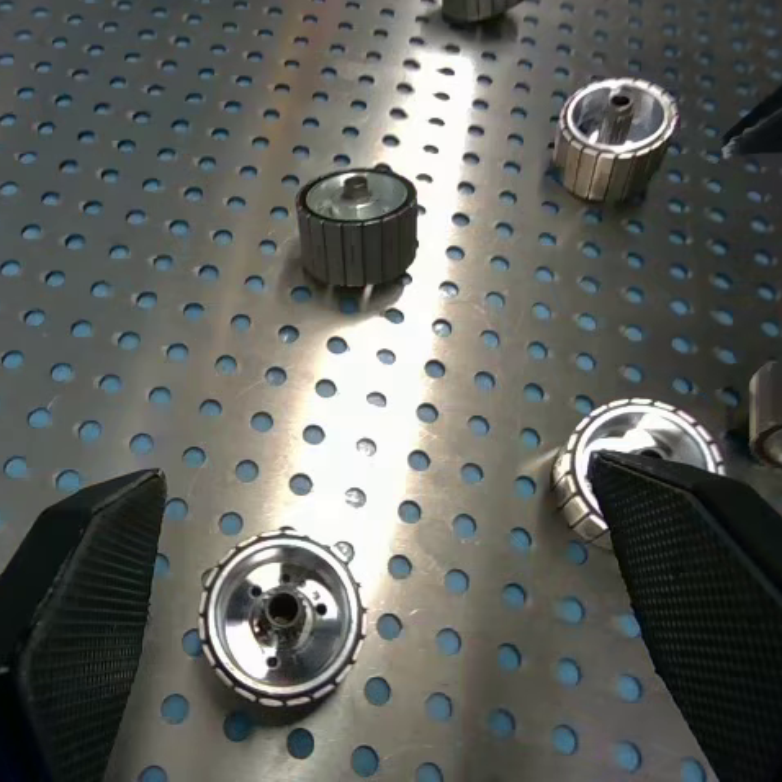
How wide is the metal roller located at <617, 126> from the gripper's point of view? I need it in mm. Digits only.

40

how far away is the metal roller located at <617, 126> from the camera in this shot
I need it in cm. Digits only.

23.6

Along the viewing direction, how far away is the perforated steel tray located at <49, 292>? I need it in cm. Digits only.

21.8

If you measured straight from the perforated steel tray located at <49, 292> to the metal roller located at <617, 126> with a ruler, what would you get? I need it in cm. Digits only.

21.2

